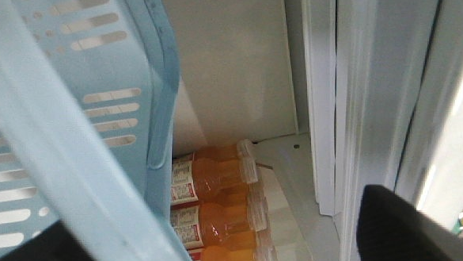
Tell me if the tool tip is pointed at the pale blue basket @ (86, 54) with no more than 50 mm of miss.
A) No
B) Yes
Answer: A
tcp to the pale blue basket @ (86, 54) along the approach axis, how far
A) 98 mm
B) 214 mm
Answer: B
